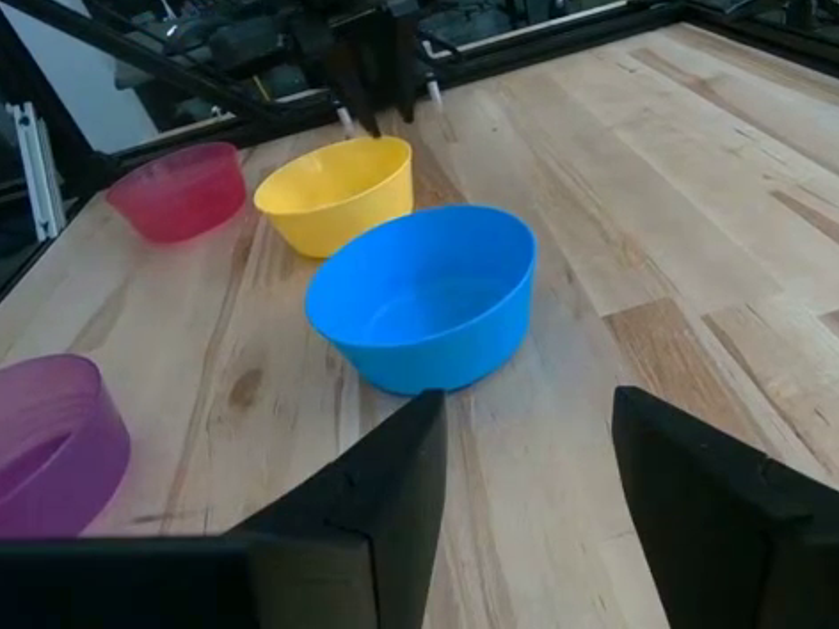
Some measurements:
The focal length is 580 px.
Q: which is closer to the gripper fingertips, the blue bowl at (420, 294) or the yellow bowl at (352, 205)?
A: The blue bowl
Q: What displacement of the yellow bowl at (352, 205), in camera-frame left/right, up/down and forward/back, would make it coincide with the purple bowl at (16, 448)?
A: Left 0.173 meters; down 0.144 meters; back 0.058 meters
